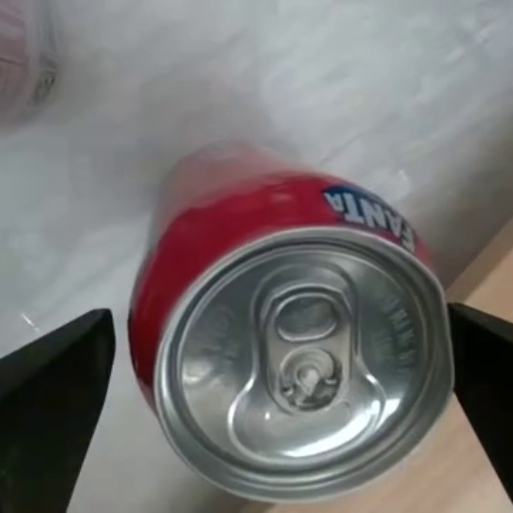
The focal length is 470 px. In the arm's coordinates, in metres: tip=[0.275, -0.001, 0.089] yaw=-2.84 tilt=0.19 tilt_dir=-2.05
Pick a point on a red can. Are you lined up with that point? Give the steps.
Red can: pixel (288, 321)
Spot straight below the gripper: (270, 336)
Offset right in the picture ≈ -0.002 m
Offset up in the picture ≈ 0.012 m
Picture right, in the arm's axes = (cos(yaw), sin(yaw)) = (cos(-2.84), sin(-2.84)) = (-0.955, -0.297)
Picture up, in the arm's axes = (-sin(yaw), cos(yaw)) = (0.297, -0.955)
Move = offset right × picture right + offset up × picture up = -0.002 × (-0.955, -0.297) + 0.012 × (0.297, -0.955) = (0.005, -0.011) m
Goal = tip + move = (0.275, -0.001) + (0.005, -0.011) = (0.280, -0.012) m
Length of the move = √(0.005² + (-0.011)²) = 0.012 m
Lined up (within 0.02 m)? 0.012 < 0.02, so yes
